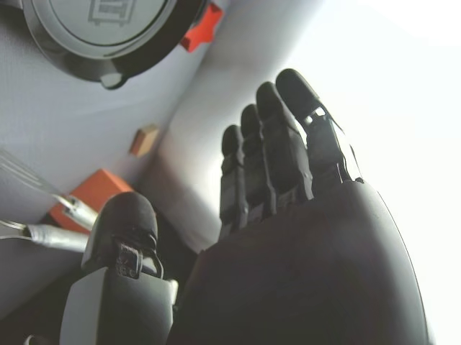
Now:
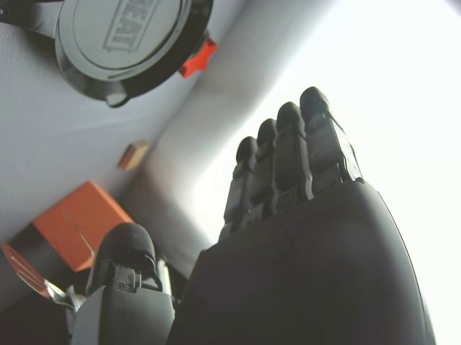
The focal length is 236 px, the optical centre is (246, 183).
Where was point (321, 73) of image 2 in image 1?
[345, 36]
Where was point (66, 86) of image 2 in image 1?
[55, 68]
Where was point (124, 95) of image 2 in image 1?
[120, 75]
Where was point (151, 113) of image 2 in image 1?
[157, 94]
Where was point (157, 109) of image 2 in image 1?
[163, 90]
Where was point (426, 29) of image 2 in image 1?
out of view
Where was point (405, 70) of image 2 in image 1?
[448, 25]
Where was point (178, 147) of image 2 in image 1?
[190, 130]
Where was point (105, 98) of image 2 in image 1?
[99, 79]
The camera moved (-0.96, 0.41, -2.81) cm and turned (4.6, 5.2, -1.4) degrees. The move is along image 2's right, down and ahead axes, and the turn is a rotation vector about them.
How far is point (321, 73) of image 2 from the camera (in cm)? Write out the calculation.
Same point in image 1: (345, 36)
Lens distortion: small
With the camera's turn undone = (345, 36) rotated by (-4.6, -5.2, 1.4) degrees = (320, 67)
Shift in y = 67 - 73 = -6 px, too small to triangulate
Depth: about 34.4 cm
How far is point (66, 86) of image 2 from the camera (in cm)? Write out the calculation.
Same point in image 1: (55, 68)
Lens distortion: small
With the camera's turn undone = (55, 68) rotated by (-4.6, -5.2, 1.4) degrees = (28, 77)
Shift in x = 28 - 66 = -38 px
Pixels from centre = 28 - 246 = -218 px
Depth = (focal length * move right - pixels from centre * move ahead) / shift = (236 * (-0.96) - (-218) * (-2.81)) / (-38) = (-226.56 - 612.58) / (-38) = -839.14 / (-38) = 22.1 cm
